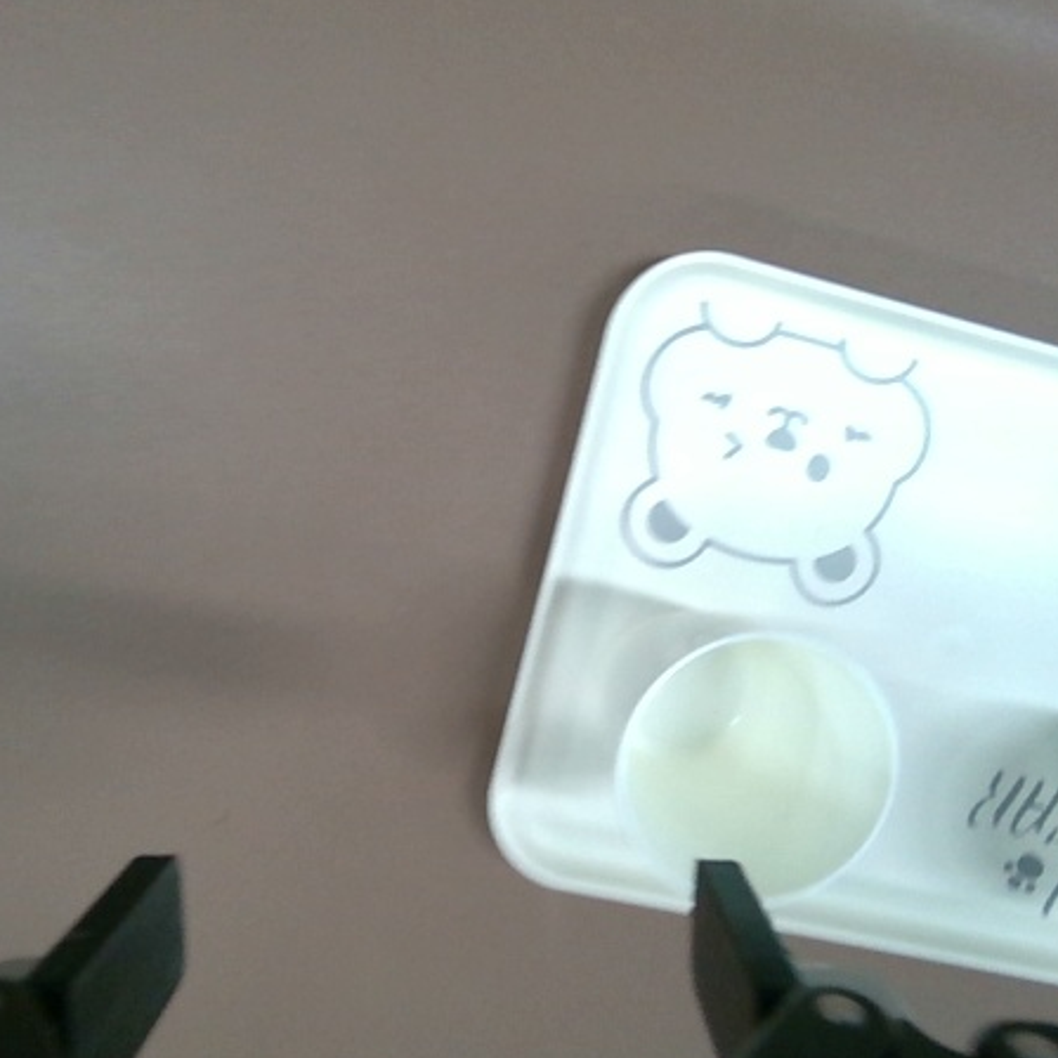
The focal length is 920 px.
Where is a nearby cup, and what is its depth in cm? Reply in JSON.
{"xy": [754, 766], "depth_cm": 32.4}
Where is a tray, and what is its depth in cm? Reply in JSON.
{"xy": [1056, 532], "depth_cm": 32.3}
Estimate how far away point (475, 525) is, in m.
0.312
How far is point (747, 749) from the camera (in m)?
0.324
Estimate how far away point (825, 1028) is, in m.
0.104
